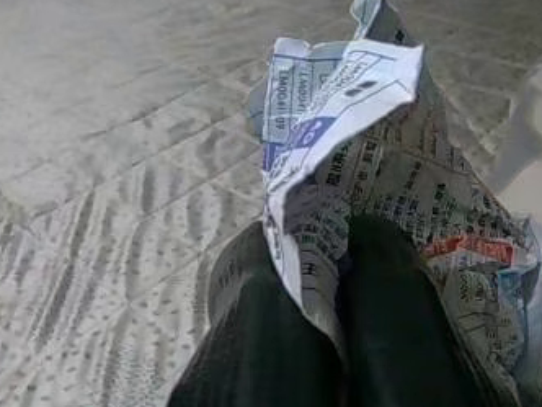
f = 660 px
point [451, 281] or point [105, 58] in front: point [451, 281]
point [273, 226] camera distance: 7.0 centimetres
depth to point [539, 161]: 53.1 centimetres
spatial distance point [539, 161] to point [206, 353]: 51.9 centimetres
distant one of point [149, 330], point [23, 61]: point [23, 61]
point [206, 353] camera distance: 6.4 centimetres
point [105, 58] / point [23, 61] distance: 13.4 centimetres
